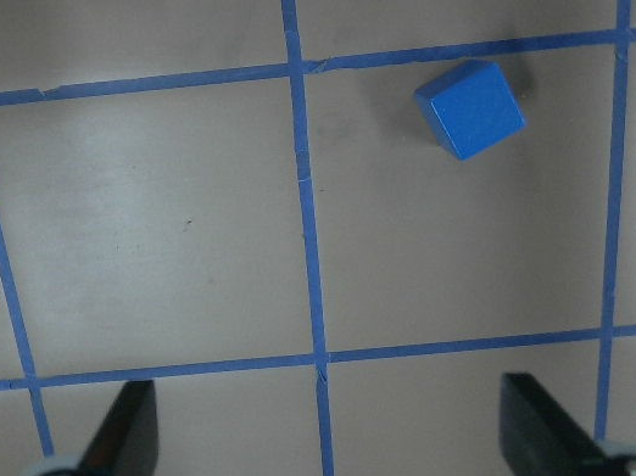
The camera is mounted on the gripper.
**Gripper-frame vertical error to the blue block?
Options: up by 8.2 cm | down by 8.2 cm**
up by 8.2 cm

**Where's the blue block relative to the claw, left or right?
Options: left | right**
right

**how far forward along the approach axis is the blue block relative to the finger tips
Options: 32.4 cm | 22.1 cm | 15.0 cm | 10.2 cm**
22.1 cm

